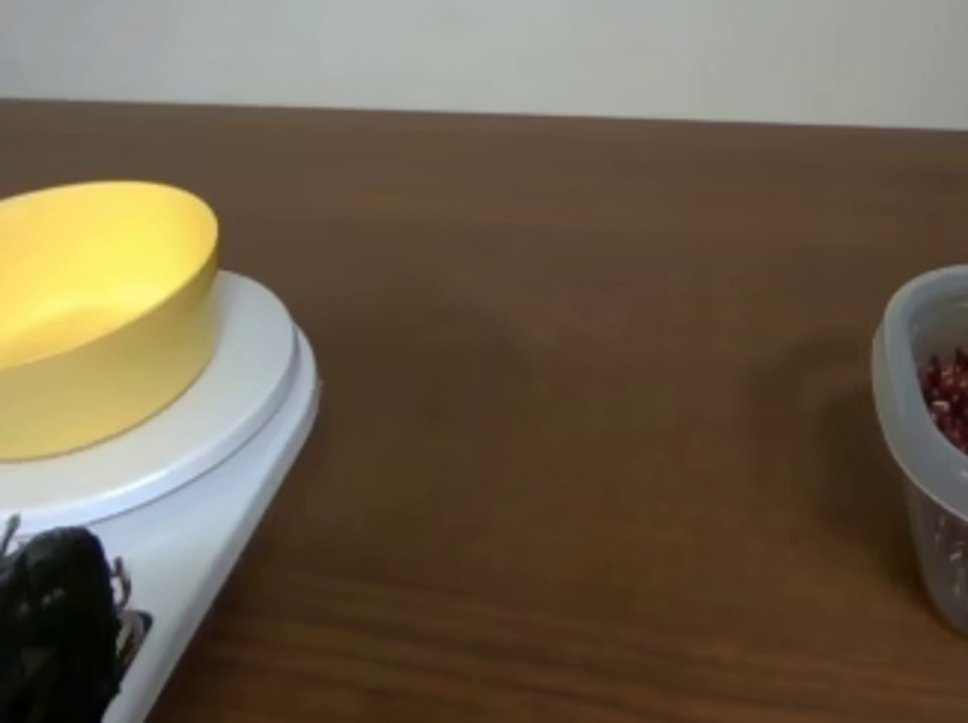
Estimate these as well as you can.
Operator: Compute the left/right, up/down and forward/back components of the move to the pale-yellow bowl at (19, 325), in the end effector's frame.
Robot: Left by 8.4 in; down by 4.4 in; forward by 9.5 in
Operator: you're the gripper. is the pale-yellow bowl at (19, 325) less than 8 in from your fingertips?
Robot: No
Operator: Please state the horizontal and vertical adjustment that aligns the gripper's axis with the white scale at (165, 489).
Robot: Left by 5.3 in; down by 5.1 in
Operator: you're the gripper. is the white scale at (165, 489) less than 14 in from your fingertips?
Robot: Yes
